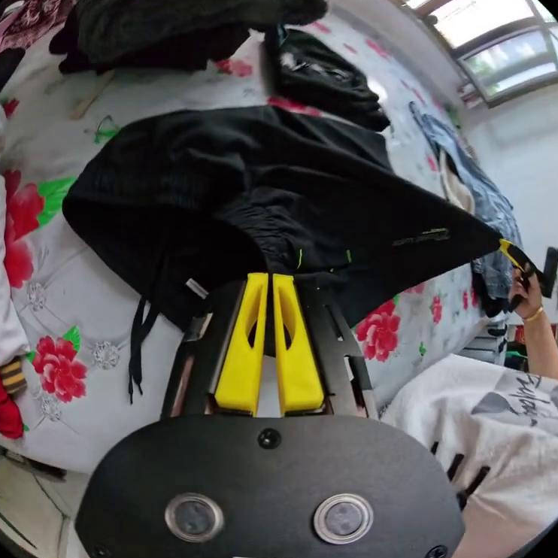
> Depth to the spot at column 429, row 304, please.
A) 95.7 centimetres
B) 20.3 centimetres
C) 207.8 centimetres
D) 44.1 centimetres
D) 44.1 centimetres
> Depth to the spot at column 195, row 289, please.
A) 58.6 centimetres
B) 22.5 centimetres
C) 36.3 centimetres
B) 22.5 centimetres
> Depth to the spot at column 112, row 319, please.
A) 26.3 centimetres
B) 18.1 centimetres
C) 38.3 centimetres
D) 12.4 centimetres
B) 18.1 centimetres
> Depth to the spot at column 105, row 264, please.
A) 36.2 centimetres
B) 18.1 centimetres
B) 18.1 centimetres
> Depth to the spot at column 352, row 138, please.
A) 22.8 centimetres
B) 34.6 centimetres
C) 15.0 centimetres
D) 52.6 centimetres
B) 34.6 centimetres
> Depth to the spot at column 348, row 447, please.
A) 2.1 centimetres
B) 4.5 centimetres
B) 4.5 centimetres
